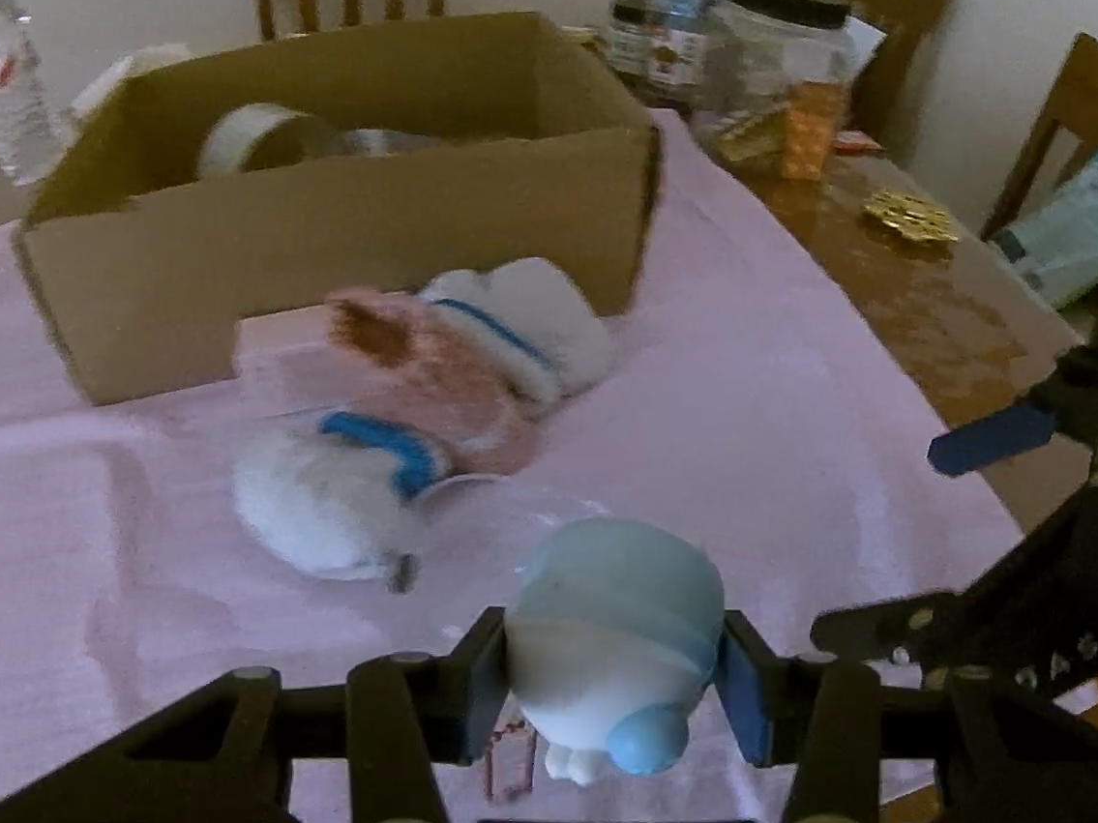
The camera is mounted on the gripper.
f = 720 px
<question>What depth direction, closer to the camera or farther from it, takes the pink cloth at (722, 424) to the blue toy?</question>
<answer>Closer</answer>
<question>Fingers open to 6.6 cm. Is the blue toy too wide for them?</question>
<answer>No</answer>
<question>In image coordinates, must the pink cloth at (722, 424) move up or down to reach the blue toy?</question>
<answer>Down</answer>
